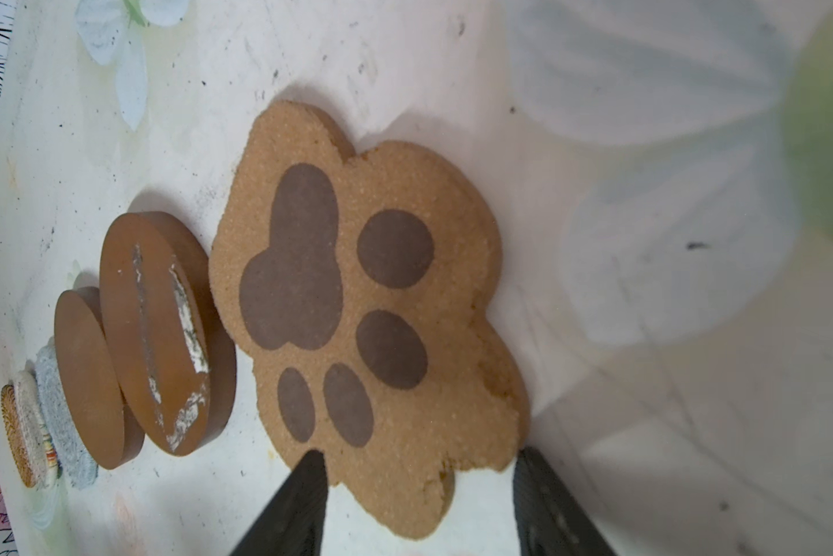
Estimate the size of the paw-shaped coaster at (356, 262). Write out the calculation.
Physical size ≈ 11.6 cm
Opposite edges: (330, 119), (402, 535)
Size in the image = sqrt((402 - 330)^2 + (535 - 119)^2) = 422 px
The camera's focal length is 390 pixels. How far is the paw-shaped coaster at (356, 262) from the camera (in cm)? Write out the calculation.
Depth = focal length * physical size / size in the image = 390 * 11.6 / 422 = 10.7 cm
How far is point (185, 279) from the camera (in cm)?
15.7
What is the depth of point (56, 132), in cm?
24.8
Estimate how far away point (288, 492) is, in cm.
7.7
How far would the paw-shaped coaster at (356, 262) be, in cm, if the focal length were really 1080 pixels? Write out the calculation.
Depth = focal length * physical size / size in the image = 1080 * 11.6 / 422 = 29.7 cm
